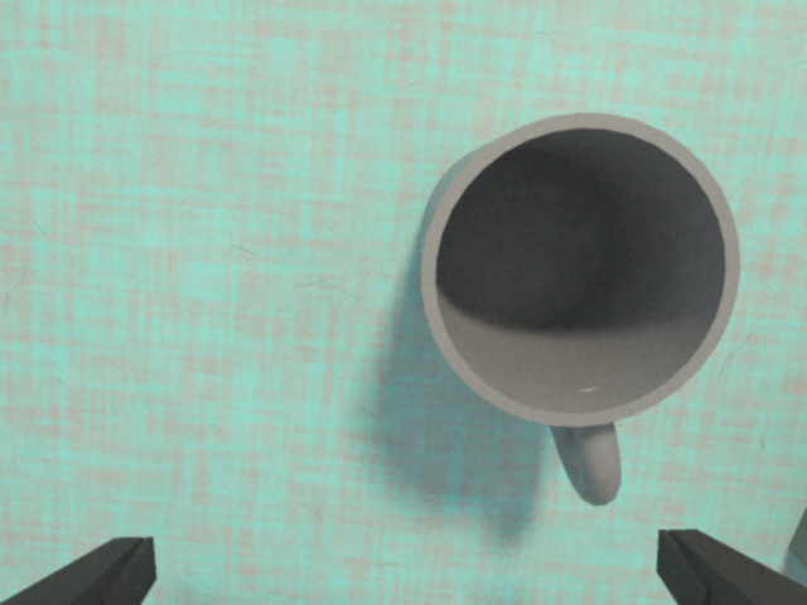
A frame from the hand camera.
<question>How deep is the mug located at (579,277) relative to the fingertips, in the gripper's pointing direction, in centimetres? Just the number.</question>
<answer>10.1</answer>
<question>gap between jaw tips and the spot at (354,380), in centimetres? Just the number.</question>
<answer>10.9</answer>
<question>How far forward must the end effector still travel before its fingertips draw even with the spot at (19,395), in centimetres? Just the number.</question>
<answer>11.1</answer>
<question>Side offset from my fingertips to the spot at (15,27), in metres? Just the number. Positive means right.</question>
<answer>-0.128</answer>
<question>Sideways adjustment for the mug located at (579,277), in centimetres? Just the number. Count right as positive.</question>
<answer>6.0</answer>
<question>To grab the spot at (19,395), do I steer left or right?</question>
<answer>left</answer>
